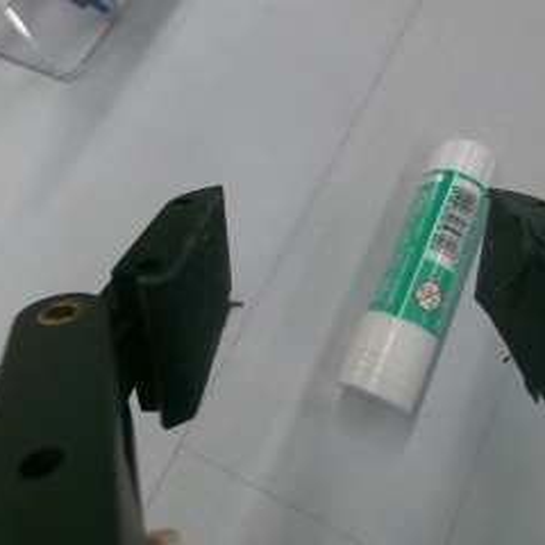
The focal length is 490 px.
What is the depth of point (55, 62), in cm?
22.2
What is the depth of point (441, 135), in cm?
20.3
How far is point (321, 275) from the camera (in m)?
0.19
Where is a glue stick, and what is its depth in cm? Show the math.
Position in the image: (384, 369)
Endpoints: (390, 257), (462, 286)
Span in the image = sqrt((462 - 390)**2 + (286 - 257)**2) = 78 px
Actual span ~ 2.6 cm
Distance from the camera = focal length * actual span / span in the image = 490 * 2.6 / 78 = 16.3 cm
